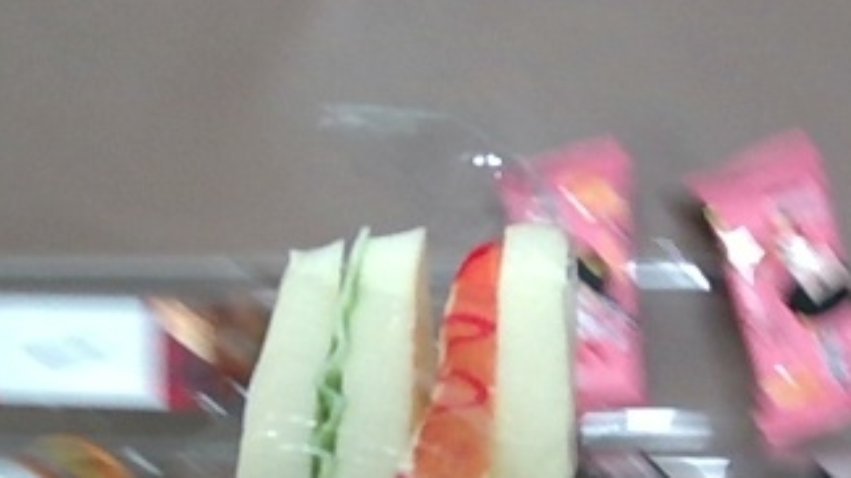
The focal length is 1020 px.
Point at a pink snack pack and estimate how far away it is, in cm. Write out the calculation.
Position in the image: (768, 200)
Opposite edges: (735, 305), (845, 272)
Size in the image = √((845 - 735)² + (305 - 272)²) = 115 px
Actual size ≈ 4.9 cm
Distance from the camera = focal length × actual size / size in the image = 1020 × 4.9 / 115 = 43.5 cm
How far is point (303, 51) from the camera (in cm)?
50.9
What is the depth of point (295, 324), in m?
0.17
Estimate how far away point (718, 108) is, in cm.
49.8
